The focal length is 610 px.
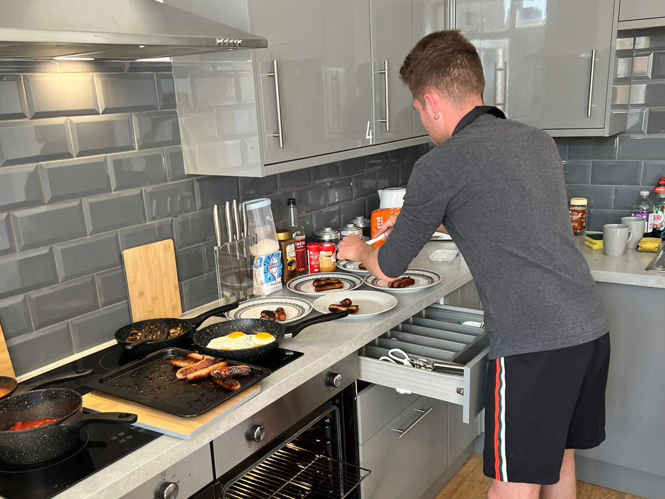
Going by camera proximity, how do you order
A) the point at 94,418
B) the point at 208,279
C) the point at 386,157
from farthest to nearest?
the point at 386,157 > the point at 208,279 > the point at 94,418

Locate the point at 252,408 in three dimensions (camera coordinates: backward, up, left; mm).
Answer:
(-1383, -363, 181)

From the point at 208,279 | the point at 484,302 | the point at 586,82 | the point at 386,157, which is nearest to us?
the point at 484,302

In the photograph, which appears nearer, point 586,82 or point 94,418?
point 94,418

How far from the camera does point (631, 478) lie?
2.49 meters

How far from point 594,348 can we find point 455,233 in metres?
0.50

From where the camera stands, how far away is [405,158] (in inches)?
122

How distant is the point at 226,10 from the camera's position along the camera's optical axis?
67.5 inches

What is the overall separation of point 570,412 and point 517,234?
53cm

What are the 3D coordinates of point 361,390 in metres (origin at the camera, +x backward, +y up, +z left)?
(-1.83, -0.42, -0.09)

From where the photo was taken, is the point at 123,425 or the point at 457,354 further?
the point at 457,354

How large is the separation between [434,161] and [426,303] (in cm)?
61

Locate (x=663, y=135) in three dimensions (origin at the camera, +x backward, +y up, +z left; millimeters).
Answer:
(-2617, 495, -1434)

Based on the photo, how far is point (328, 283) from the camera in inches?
83.6

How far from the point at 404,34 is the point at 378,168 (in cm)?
69

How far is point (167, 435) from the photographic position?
1.24 meters

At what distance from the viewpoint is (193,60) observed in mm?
1814

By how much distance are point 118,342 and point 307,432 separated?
58 cm

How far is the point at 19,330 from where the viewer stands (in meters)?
1.56

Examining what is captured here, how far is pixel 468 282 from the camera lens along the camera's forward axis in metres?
2.45

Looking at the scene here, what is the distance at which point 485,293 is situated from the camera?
165 cm

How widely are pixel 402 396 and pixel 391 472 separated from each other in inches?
10.1
